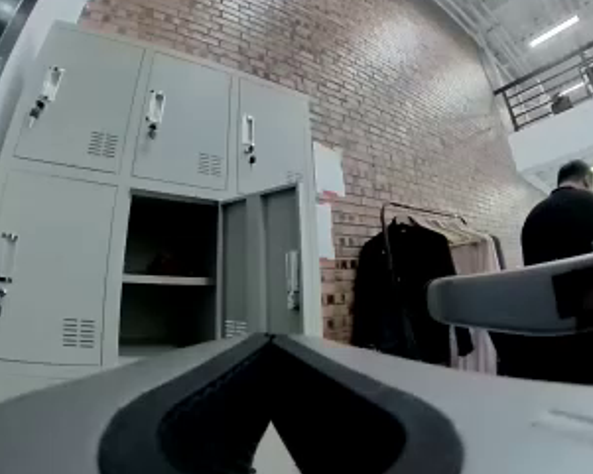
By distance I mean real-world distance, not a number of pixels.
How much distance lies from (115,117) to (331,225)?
1.162m

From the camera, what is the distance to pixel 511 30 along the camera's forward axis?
14.672ft

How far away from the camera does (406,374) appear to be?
0.248ft

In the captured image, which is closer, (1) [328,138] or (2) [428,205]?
(1) [328,138]

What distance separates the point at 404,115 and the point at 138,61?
2.135 metres

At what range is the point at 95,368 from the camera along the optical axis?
21.49 inches

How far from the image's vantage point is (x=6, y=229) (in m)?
0.464

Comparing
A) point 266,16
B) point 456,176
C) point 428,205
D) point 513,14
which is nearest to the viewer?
point 266,16

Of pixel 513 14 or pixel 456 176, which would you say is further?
pixel 513 14

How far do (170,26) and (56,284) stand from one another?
132.1cm

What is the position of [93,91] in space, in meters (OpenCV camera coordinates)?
(-0.520, -0.364, 0.597)

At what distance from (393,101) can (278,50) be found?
1.090 metres

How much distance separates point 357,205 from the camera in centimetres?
171.0

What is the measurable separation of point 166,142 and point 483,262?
6.467 feet

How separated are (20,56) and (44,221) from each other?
457 mm

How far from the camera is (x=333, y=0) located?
202.0 cm

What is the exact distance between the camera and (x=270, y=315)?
673 mm

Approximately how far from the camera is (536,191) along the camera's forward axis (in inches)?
189.12

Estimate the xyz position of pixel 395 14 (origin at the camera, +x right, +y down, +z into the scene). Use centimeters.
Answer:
(115.9, -238.8, 267.4)

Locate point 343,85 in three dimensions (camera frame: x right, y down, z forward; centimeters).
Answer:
(34.0, -101.4, 184.6)

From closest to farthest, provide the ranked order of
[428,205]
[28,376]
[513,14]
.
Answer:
[28,376] → [428,205] → [513,14]

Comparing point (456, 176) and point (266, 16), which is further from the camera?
point (456, 176)

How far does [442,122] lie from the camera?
2.689 m
